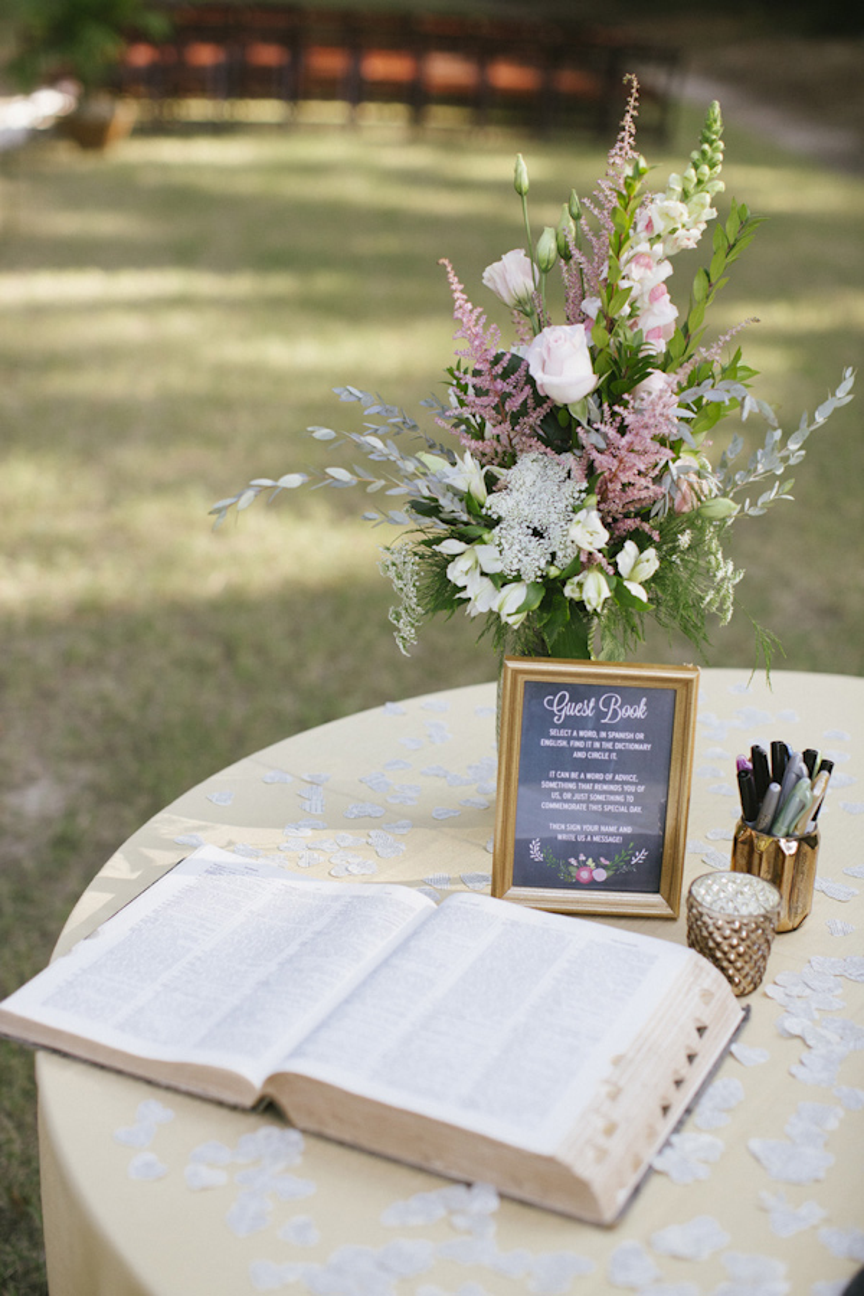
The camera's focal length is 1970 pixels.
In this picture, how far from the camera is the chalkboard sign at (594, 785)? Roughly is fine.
Somewhere near 5 feet.
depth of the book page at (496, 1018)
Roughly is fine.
About 4 feet from the camera.
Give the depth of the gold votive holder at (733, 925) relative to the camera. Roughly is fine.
Looks like 5 feet.
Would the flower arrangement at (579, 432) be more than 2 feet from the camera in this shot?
Yes.
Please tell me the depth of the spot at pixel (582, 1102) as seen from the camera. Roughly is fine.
That's 4 feet.
